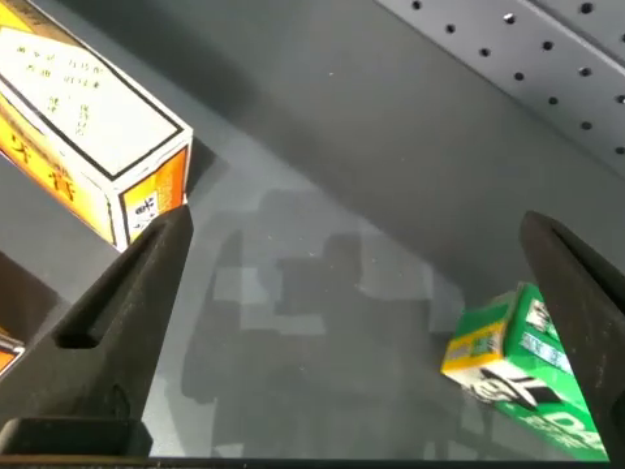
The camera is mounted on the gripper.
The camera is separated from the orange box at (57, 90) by 14.7 centimetres.
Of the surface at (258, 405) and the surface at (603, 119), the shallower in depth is the surface at (258, 405).
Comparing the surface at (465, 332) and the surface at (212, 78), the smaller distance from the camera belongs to the surface at (465, 332).
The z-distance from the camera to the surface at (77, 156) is 14.3 centimetres.
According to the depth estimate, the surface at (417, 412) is 18.8 centimetres from the camera.
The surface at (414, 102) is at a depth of 25.1 centimetres.
